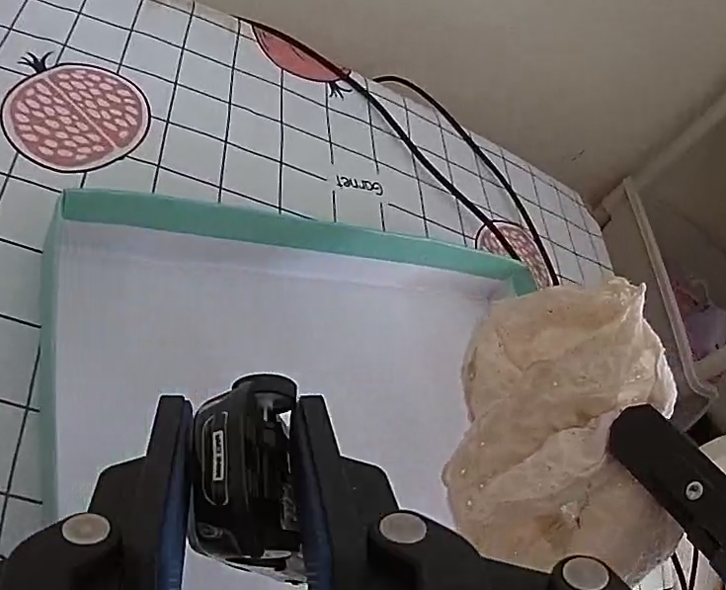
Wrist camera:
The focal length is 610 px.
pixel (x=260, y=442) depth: 0.105m
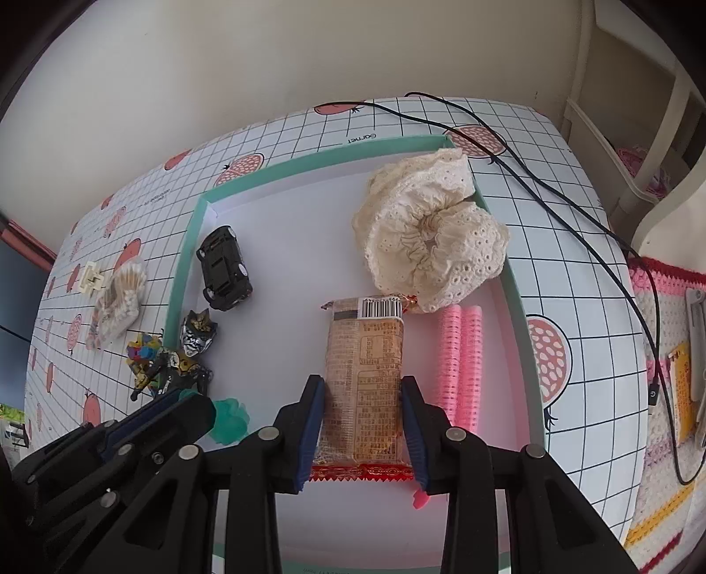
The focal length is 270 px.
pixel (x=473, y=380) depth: 0.121m
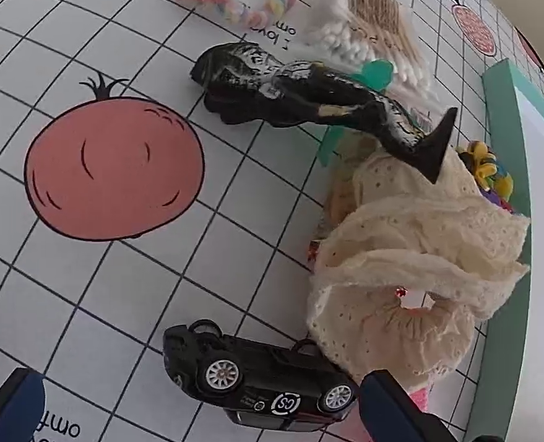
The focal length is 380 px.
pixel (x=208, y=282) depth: 0.142m
